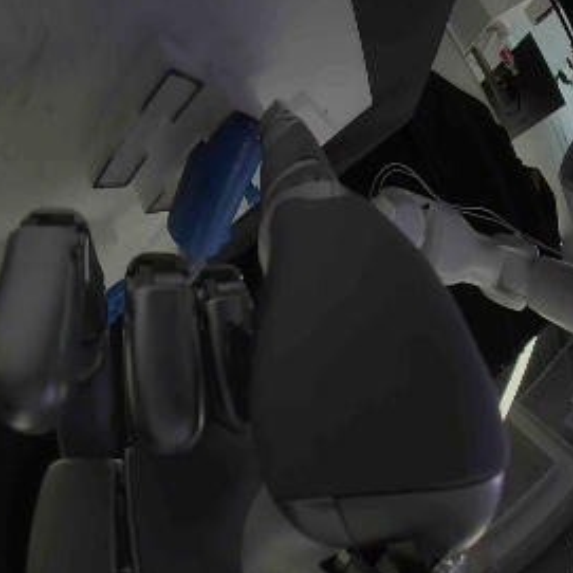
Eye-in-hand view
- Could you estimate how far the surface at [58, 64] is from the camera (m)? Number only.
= 0.052
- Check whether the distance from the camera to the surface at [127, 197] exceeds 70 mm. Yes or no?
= Yes.
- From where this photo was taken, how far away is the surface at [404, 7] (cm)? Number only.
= 13.4
